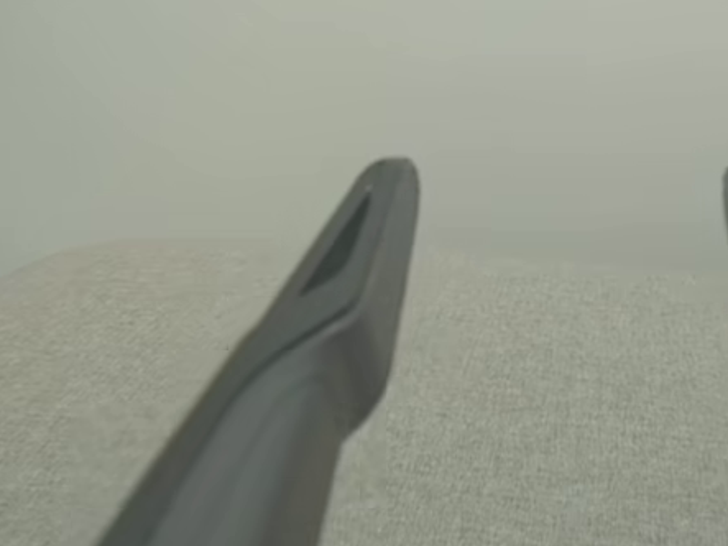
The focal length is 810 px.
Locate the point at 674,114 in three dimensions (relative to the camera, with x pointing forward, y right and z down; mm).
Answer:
(647, 261, -132)

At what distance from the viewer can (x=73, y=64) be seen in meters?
0.855

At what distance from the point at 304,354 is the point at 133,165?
84.7cm

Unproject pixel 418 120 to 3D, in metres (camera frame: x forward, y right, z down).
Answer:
(0.744, 0.047, -0.138)

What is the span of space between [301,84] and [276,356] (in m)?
0.715

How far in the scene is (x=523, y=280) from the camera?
16.87 inches

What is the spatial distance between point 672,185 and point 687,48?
0.422 feet

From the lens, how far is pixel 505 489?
0.296 metres

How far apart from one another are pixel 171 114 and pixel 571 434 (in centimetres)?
62.6

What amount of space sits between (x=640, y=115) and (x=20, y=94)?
2.021ft

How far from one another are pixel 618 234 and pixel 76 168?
55.6 centimetres

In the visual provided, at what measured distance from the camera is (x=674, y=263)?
28.13 inches

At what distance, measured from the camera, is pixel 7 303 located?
1.581 feet

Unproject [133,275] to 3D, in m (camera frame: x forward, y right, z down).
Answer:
(0.483, -0.118, -0.002)

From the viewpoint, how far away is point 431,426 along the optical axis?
330 millimetres

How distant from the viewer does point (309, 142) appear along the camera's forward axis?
798mm

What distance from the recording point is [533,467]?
0.992ft

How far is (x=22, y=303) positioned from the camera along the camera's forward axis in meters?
0.476
